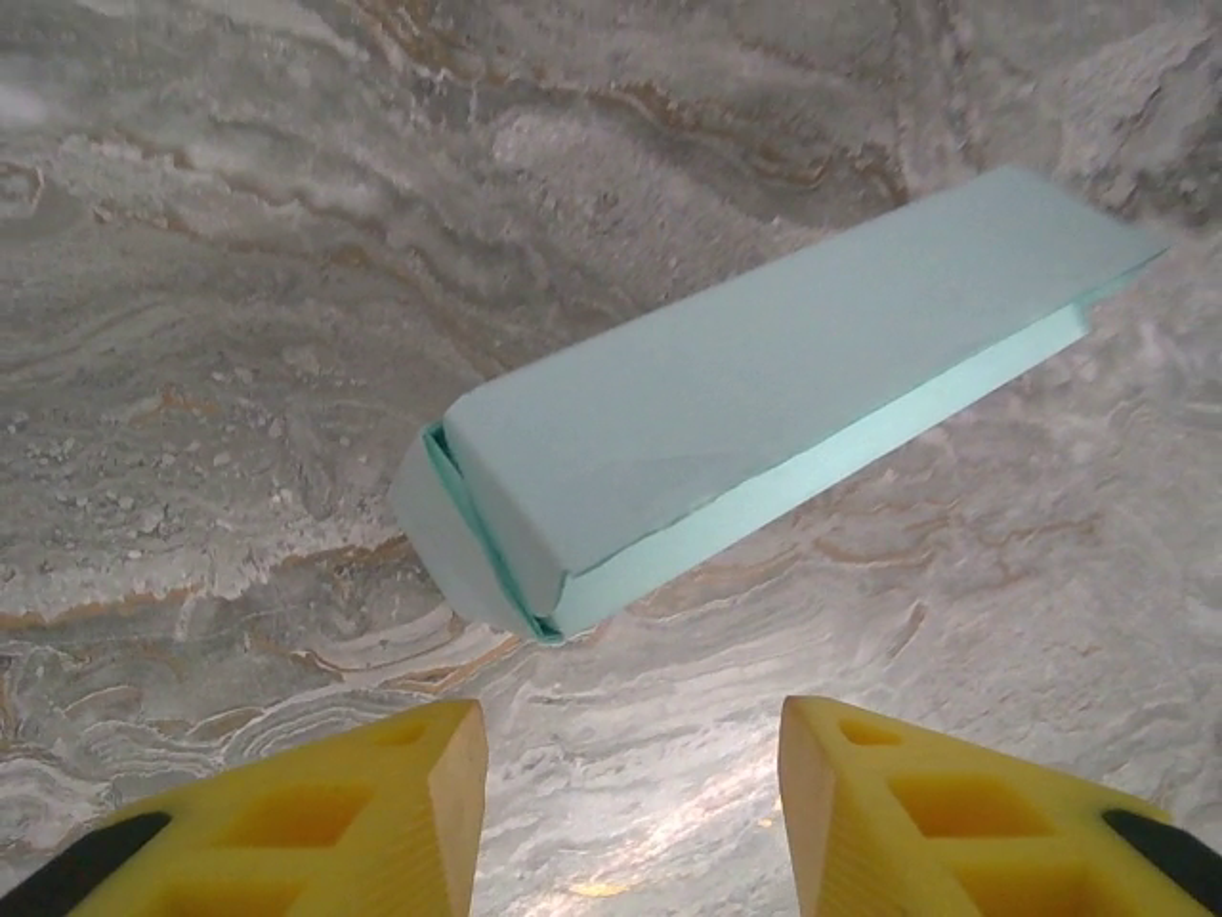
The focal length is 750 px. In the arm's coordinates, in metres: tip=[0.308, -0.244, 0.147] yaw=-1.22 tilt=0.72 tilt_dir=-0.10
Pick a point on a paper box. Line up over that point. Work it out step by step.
Paper box: pixel (764, 394)
Spot straight below the gripper: (468, 662)
Error right in the picture ≈ 0.028 m
Error up in the picture ≈ 0.050 m
Picture right, in the arm's axes = (cos(yaw), sin(yaw)) = (cos(-1.22), sin(-1.22)) = (0.344, -0.939)
Picture up, in the arm's axes = (-sin(yaw), cos(yaw)) = (0.939, 0.344)
Move = error right · picture right + error up · picture up = 0.028 · (0.344, -0.939) + 0.050 · (0.939, 0.344) = (0.057, -0.009) m
New position = tip + move = (0.308, -0.244) + (0.057, -0.009) = (0.365, -0.253) m
Distance to move = √(0.057² + (-0.009)²) = 0.058 m
Lined up before moving (within 0.02 m)? 0.058 ≥ 0.02, so no
